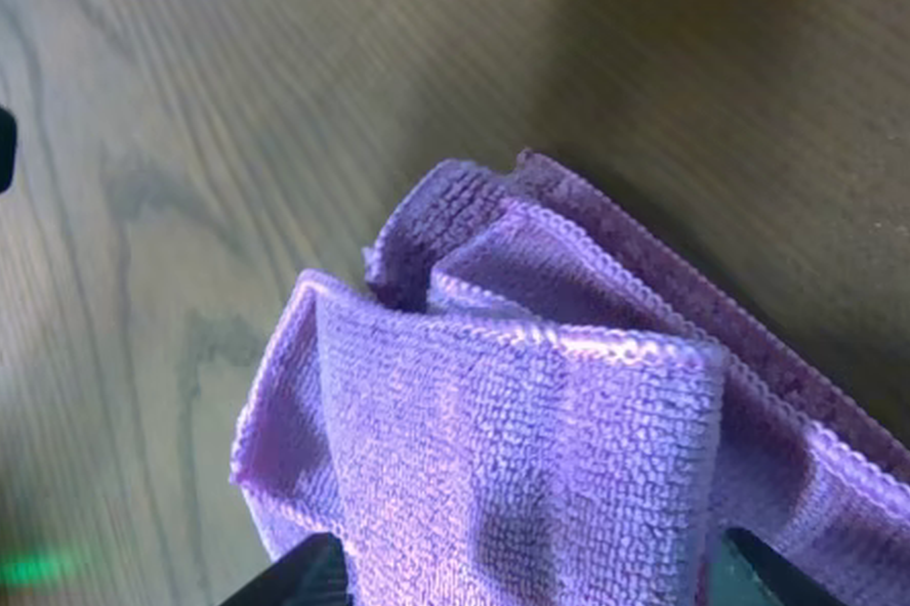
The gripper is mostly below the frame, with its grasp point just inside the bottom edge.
remaining stroke from the fingertips to the cloth located at (527, 420):
2 cm
